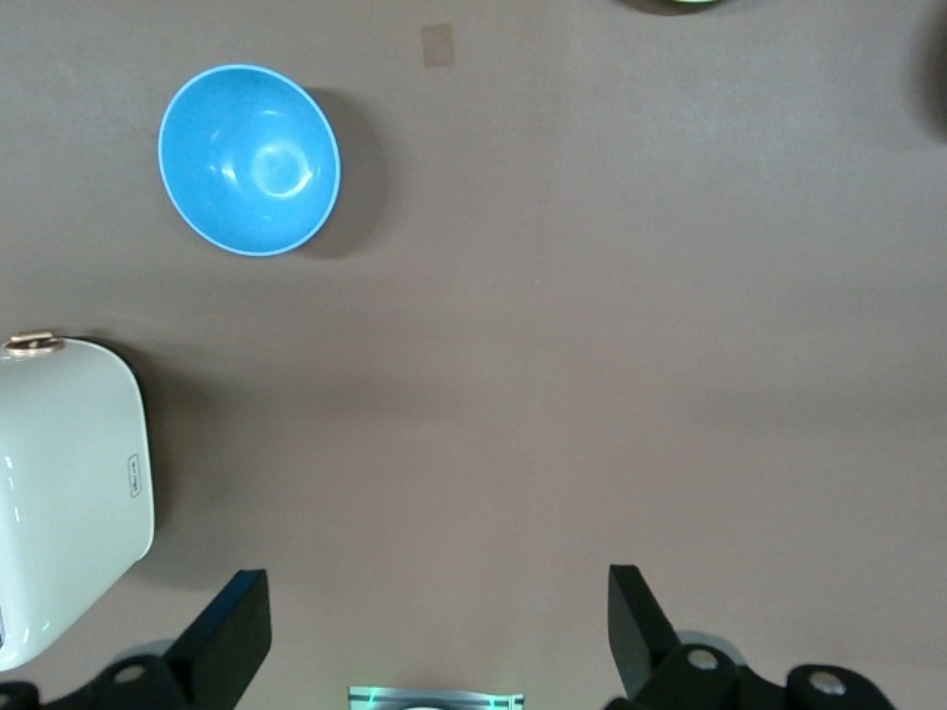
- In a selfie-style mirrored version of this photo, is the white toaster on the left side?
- no
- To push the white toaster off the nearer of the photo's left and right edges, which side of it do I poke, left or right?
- right
